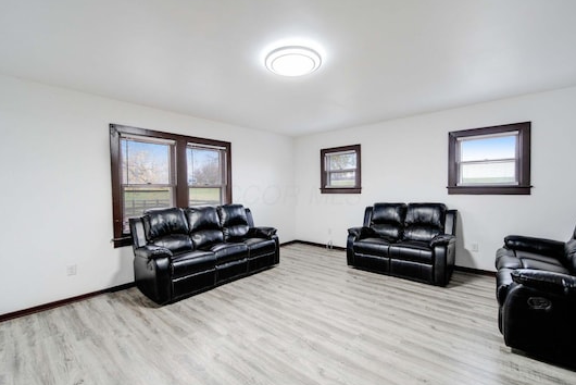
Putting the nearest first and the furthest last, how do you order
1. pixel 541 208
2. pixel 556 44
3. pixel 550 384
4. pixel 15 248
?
pixel 550 384 → pixel 556 44 → pixel 15 248 → pixel 541 208

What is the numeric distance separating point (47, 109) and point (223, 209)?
2.55m

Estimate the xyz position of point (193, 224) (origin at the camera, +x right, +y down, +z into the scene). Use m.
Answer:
(-1.44, 0.50, 3.95)

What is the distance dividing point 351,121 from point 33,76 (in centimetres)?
454

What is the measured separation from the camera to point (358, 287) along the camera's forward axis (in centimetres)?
343

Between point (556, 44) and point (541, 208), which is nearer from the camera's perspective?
point (556, 44)

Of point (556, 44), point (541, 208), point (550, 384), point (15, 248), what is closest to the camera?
point (550, 384)

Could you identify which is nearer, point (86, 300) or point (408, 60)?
point (408, 60)

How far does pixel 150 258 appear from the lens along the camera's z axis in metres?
2.99

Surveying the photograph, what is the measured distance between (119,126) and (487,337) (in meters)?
4.90

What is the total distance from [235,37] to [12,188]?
299cm

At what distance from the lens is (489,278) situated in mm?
3676

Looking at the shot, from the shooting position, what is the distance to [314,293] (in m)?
3.28

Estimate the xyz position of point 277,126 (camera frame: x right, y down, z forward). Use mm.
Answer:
(-200, -1377, 5319)

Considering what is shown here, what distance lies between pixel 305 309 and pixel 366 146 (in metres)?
3.53

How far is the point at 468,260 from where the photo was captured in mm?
3986

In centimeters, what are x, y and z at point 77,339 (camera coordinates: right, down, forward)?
(-193, 136, 237)

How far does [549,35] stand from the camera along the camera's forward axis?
210cm

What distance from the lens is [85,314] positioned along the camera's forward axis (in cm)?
286

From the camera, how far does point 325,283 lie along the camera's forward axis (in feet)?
11.9

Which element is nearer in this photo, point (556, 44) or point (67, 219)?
point (556, 44)

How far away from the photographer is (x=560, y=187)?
3.31 m

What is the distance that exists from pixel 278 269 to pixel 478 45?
3.83 m
